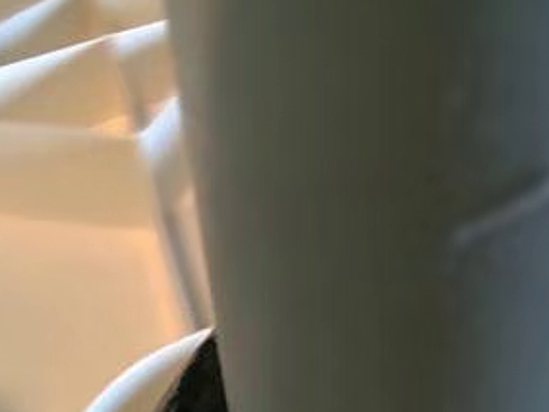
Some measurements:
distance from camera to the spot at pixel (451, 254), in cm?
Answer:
5.2 centimetres.
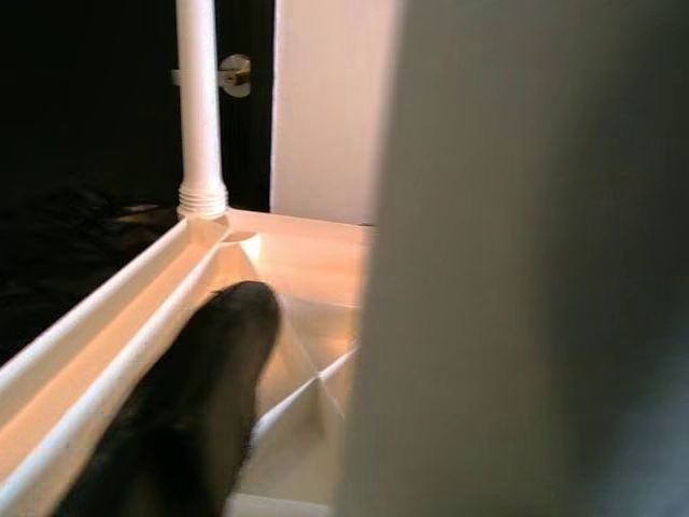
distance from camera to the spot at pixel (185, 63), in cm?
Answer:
41.8 centimetres.
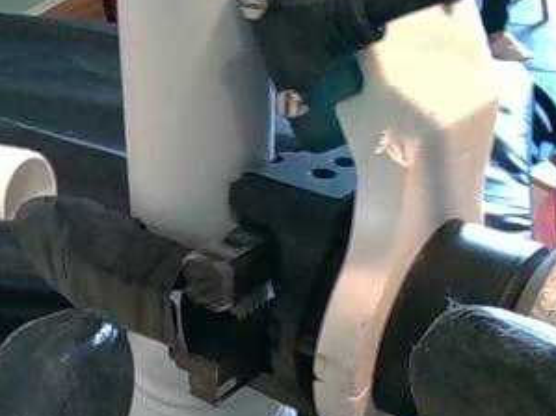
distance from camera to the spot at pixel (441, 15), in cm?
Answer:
14.3 centimetres.
